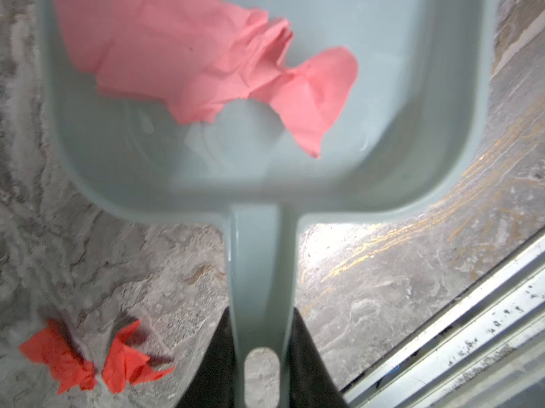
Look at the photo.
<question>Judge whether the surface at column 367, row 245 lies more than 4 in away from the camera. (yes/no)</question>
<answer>yes</answer>
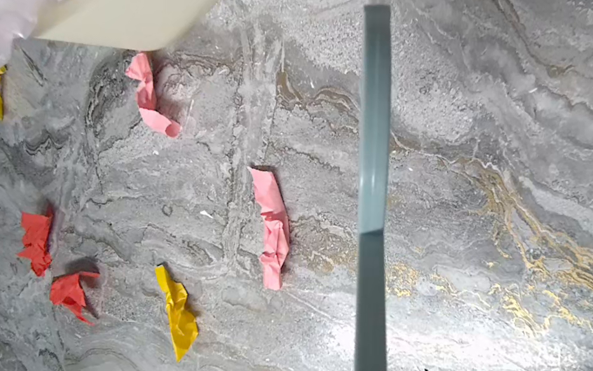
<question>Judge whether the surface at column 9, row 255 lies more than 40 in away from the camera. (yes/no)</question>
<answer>no</answer>
